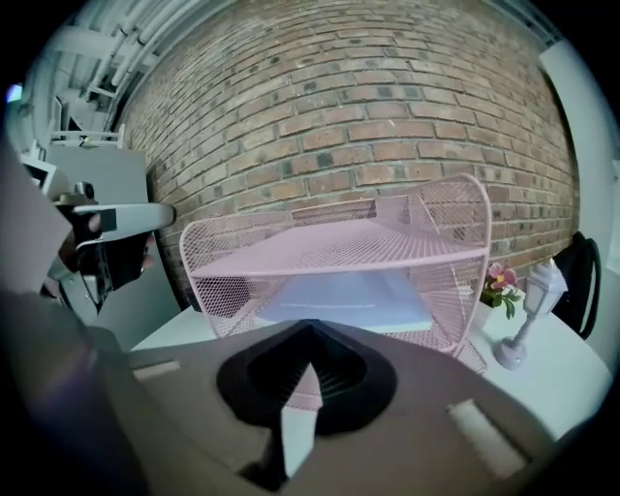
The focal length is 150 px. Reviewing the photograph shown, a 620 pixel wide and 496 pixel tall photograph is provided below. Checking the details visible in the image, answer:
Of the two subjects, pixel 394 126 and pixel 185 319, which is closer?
pixel 394 126

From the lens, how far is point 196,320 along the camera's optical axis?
40.2 centimetres

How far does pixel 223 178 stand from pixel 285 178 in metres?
0.225

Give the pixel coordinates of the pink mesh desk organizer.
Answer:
(333, 247)

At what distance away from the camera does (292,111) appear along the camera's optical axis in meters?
0.320

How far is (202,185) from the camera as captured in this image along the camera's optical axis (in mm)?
442

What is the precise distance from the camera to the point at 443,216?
0.311 meters

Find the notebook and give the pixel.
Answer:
[343,295]

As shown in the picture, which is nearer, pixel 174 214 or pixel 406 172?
pixel 174 214

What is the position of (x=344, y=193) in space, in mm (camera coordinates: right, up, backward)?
(90, 138, -357)

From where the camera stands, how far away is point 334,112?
0.986ft

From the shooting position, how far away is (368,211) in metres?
0.354

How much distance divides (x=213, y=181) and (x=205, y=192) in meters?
0.055

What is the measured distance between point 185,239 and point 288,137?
1.250ft

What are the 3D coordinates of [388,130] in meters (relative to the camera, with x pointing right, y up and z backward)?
(0.202, 0.296, -0.286)

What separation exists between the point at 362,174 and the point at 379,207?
0.093 metres

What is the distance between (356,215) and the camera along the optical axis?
36.3 cm

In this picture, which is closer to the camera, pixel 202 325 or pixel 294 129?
pixel 294 129

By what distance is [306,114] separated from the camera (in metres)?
0.316
